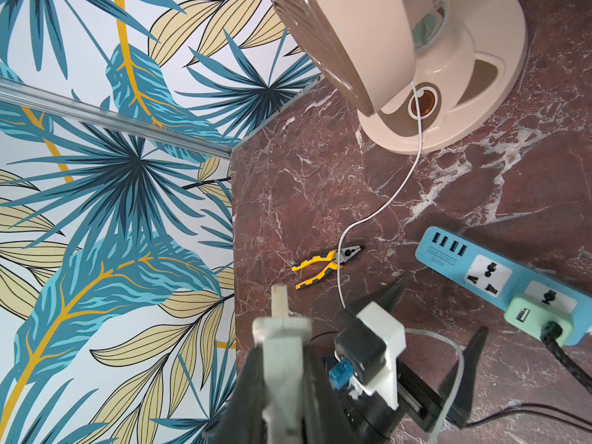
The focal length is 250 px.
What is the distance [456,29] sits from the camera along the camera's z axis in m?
0.333

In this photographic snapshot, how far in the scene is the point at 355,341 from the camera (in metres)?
0.193

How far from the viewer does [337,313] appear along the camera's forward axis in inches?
18.66

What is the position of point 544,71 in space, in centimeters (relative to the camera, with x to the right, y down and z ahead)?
(28.2, -16.0, 29.9)

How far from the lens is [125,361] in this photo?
1.889 feet

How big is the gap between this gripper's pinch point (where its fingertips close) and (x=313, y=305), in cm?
43.7

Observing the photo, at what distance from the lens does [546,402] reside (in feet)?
0.929

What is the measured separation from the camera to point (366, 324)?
19.5 cm

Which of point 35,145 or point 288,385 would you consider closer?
point 288,385

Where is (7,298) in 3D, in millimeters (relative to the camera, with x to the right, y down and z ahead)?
(-565, 140, 455)

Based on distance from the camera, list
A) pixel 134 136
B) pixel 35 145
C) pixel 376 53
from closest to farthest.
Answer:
pixel 376 53 < pixel 35 145 < pixel 134 136

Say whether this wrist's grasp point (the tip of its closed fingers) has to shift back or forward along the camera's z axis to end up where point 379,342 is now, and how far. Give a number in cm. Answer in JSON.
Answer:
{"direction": "forward", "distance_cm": 9.1}

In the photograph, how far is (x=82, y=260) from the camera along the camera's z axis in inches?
21.55

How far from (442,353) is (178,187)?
0.725m

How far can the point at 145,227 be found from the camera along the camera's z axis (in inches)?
25.70

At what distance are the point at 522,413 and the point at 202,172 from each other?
83.2 cm

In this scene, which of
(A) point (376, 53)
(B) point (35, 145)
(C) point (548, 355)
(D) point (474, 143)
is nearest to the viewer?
(A) point (376, 53)

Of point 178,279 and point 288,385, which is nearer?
point 288,385

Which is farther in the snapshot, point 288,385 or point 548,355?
point 548,355

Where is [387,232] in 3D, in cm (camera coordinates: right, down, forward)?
(14.8, 1.5, 41.8)

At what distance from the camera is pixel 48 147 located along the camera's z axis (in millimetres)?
537

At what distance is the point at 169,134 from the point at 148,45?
0.284 m

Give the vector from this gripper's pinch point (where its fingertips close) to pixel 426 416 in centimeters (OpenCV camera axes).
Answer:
(11.5, 10.4, 12.4)

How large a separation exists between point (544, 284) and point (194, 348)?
736mm

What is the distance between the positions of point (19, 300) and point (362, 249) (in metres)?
0.676

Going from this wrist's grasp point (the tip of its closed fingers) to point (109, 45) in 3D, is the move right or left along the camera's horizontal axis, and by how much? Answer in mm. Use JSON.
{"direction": "left", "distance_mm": 353}

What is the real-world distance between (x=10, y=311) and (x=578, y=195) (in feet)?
2.921
